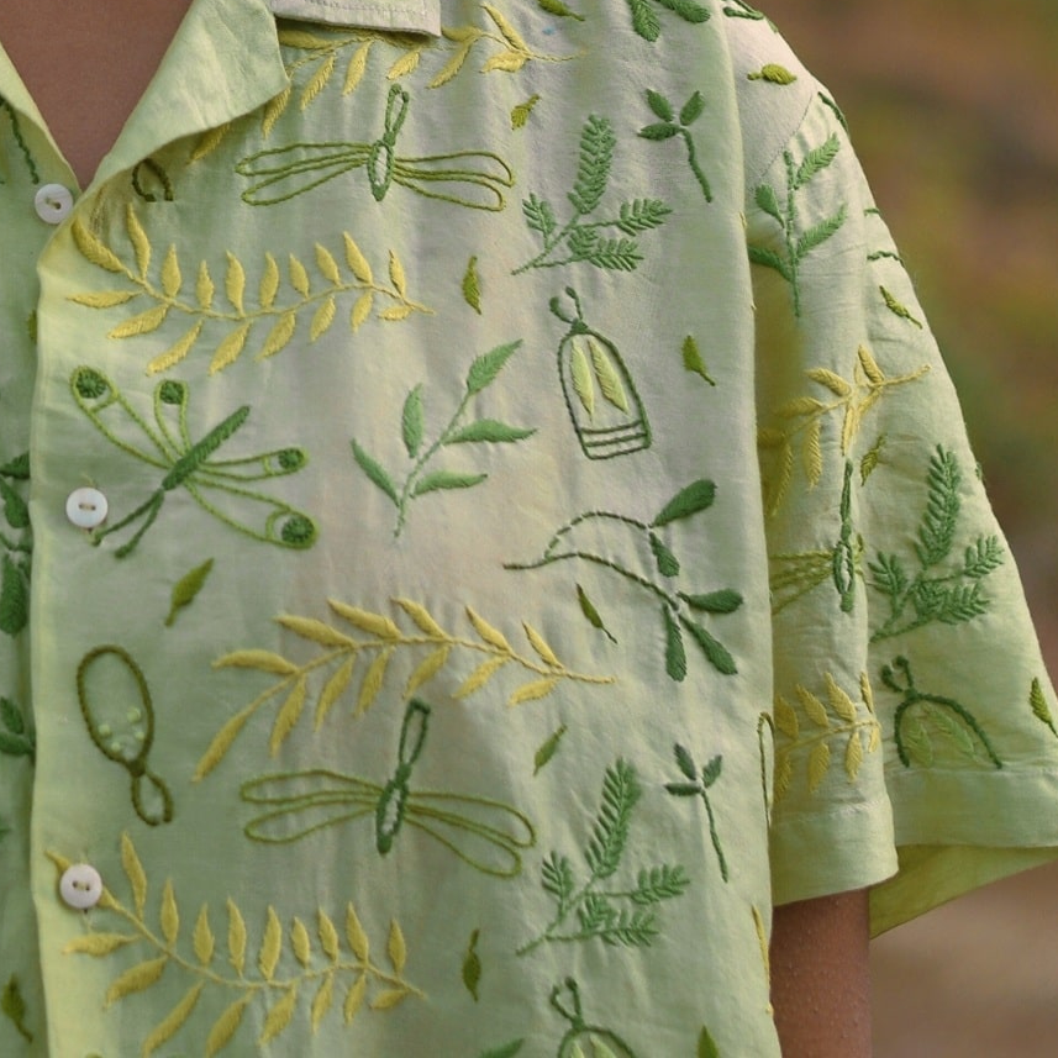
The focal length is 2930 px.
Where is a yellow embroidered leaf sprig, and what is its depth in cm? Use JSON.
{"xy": [378, 654], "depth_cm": 75.4}
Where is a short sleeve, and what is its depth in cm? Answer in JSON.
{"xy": [887, 577], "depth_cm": 85.1}
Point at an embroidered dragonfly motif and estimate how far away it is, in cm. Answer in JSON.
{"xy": [391, 808], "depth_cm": 75.4}
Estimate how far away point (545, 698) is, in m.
0.770
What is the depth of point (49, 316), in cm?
76.0
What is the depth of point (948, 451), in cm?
85.6
